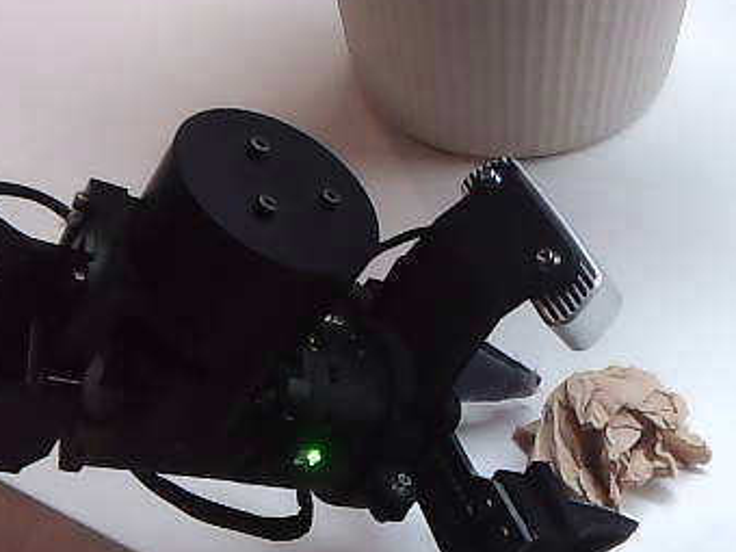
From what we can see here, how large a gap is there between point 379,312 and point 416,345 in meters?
0.023

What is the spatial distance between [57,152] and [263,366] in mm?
379

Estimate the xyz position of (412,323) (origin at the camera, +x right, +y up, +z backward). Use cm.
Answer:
(1.5, -1.6, -32.5)

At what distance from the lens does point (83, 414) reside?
269 mm

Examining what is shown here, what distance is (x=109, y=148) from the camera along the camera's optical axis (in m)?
0.587

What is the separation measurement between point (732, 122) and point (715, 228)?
0.270ft

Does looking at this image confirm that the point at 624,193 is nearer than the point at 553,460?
No

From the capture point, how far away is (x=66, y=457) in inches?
11.67

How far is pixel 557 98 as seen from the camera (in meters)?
0.505

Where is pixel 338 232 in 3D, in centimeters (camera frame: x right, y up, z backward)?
(-0.7, 1.1, -24.6)

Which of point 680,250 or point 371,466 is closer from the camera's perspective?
point 371,466

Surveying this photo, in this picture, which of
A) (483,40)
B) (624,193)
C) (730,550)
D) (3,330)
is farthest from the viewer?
(624,193)

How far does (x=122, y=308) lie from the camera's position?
24.1 centimetres

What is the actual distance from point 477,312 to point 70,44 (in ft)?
1.486

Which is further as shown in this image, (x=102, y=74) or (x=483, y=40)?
(x=102, y=74)

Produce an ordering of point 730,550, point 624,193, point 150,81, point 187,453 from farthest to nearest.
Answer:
point 150,81, point 624,193, point 730,550, point 187,453

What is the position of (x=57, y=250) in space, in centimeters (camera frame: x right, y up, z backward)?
(-8.5, 0.7, -26.9)

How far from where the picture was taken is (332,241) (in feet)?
0.792

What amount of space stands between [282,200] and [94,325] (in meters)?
0.057

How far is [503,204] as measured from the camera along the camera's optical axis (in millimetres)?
316

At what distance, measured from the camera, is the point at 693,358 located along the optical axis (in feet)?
1.479

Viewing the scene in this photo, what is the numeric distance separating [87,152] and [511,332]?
28.1 centimetres

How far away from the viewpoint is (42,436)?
271 mm
